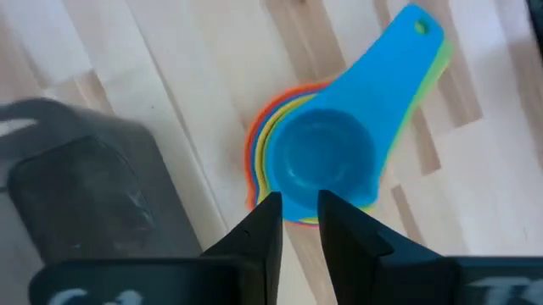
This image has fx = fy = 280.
Camera-to-point at [331, 202] range? Measure in cm. Leave out the unit. 9.3
Compute the depth of the point at [181, 136] in camera coordinates. Measure in cm. Leave out the unit. 20.2
Checking: how far is the point at [368, 68] from my camera right now? Measure in cm. Leave out the unit. 13.2
Which of the point at [359, 113] and the point at [178, 135] is at the front, depth-wise? point at [359, 113]
Estimate depth: the point at [466, 146]. Measure in cm. Leave out the unit. 20.5
what's the real distance the point at [178, 135] to the point at [359, 113]
Measure in cm. Leave out the unit. 13.1
